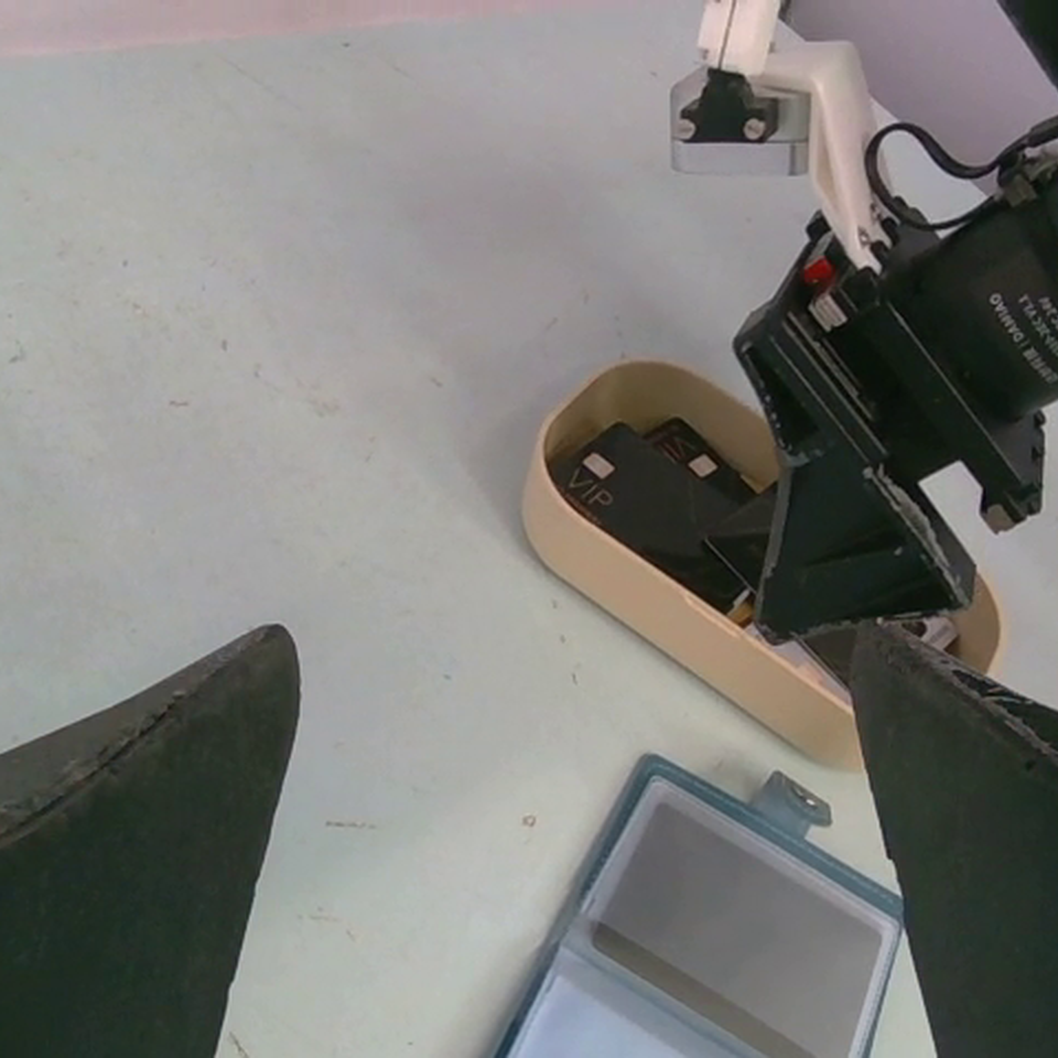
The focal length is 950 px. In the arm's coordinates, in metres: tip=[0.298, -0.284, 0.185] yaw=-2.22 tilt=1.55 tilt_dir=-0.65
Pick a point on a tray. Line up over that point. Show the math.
Tray: at (569, 527)
Spot straight below the gripper: (428, 942)
Gap right in the picture ≈ 0.033 m
Gap up in the picture ≈ 0.134 m
Picture right, in the arm's axes = (cos(yaw), sin(yaw)) = (cos(-2.22), sin(-2.22)) = (-0.605, -0.797)
Picture up, in the arm's axes = (-sin(yaw), cos(yaw)) = (0.797, -0.605)
Move = gap right × picture right + gap up × picture up = 0.033 × (-0.605, -0.797) + 0.134 × (0.797, -0.605) = (0.087, -0.107) m
New position = tip + move = (0.298, -0.284) + (0.087, -0.107) = (0.385, -0.391) m
Length of the move = √(0.087² + (-0.107)²) = 0.138 m
Lined up already (within 0.02 m)? 0.138 ≥ 0.02, so no
